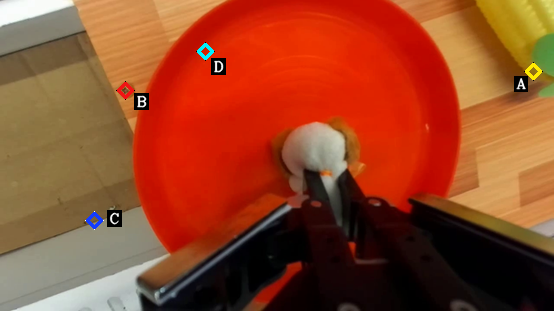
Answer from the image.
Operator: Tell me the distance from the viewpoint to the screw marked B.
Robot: 0.179 m
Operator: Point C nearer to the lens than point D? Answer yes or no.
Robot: No
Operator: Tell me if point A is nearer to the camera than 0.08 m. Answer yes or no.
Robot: No
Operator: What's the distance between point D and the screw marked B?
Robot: 0.051 m
